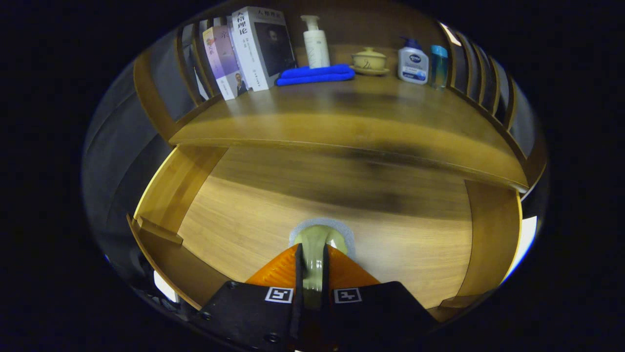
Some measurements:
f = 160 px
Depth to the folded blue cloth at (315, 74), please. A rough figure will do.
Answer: About 21 cm
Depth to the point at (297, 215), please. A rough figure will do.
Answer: About 20 cm
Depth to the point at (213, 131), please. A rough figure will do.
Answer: About 16 cm
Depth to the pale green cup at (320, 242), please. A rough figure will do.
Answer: About 13 cm
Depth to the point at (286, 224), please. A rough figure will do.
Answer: About 19 cm
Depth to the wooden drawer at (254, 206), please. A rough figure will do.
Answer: About 21 cm
